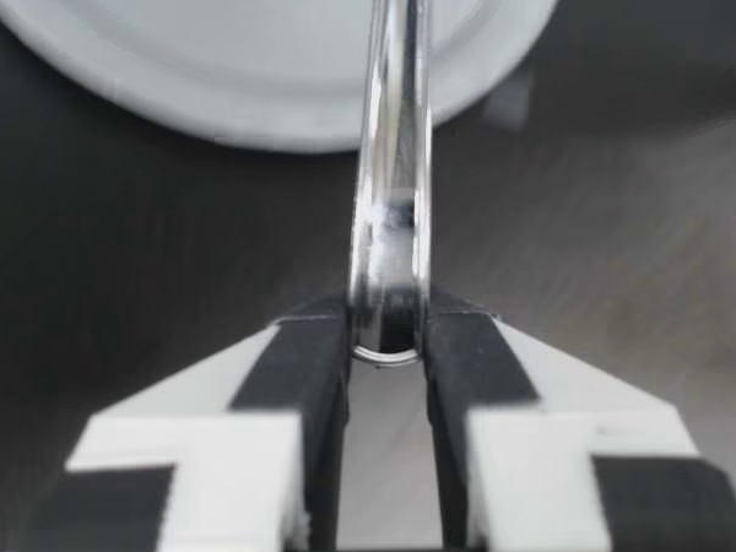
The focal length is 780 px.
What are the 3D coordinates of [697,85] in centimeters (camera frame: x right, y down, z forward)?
(15.4, -8.9, 35.9)

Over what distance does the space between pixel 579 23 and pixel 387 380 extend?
18.1 centimetres

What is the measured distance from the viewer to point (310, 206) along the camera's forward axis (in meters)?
0.297

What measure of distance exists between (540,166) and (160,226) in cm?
15.7

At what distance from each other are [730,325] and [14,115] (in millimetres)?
305

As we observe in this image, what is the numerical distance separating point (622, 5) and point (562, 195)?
0.098 metres

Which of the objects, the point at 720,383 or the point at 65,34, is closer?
the point at 65,34

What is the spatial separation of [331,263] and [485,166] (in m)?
0.078

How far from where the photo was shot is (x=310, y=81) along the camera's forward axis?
295 mm

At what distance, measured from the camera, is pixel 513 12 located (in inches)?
12.59

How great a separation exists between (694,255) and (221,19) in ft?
0.742

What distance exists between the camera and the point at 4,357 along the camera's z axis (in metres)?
0.258

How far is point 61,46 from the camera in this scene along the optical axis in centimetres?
26.0

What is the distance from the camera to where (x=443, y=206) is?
313 millimetres

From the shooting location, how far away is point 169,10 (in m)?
0.283

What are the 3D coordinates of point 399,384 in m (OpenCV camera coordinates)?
(0.012, 0.041, 0.298)

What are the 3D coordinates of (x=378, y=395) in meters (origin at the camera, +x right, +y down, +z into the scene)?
(0.004, 0.045, 0.295)

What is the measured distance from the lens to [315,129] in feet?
0.935

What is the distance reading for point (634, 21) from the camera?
35.2cm

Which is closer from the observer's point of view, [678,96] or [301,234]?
[301,234]

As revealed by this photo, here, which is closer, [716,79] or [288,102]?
[288,102]
